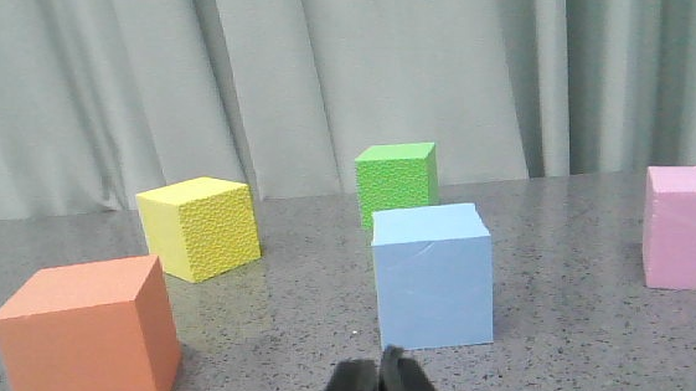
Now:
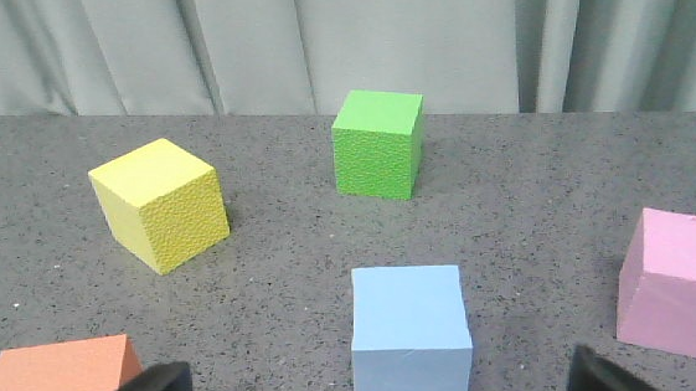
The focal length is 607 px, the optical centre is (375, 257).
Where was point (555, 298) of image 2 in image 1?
[579, 268]
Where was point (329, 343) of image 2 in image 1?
[354, 309]
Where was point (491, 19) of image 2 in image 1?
[492, 94]
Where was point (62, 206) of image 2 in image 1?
[108, 255]
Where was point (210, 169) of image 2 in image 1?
[244, 184]
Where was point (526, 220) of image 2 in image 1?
[544, 229]
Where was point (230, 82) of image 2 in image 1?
[265, 167]
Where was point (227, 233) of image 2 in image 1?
[258, 256]
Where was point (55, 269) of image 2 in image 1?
hidden
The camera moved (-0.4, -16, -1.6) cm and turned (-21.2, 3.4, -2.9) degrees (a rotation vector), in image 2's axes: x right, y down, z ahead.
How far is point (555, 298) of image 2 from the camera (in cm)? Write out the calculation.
In image 1: (579, 268)
Lens distortion: small
With the camera's turn undone = (579, 268) rotated by (21.2, -3.4, 2.9) degrees = (555, 46)
Disparity in y = 46 - 298 = -252 px
Pixels from centre = 46 - 257 = -211 px
Depth = (focal length * move down - pixels from centre * move ahead) / disparity = (607 * (-16) - (-211) * (-1.6)) / (-252) = (-9712 - 337.6) / (-252) = -10049.6 / (-252) = 39.9 cm
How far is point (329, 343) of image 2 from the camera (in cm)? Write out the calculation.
In image 1: (354, 309)
Lens distortion: small
With the camera's turn undone = (354, 309) rotated by (21.2, -3.4, 2.9) degrees = (319, 77)
Disparity in y = 77 - 343 = -266 px
Pixels from centre = 77 - 257 = -180 px
Depth = (focal length * move down - pixels from centre * move ahead) / disparity = (607 * (-16) - (-180) * (-1.6)) / (-266) = (-9712 - 288) / (-266) = -10000 / (-266) = 37.6 cm
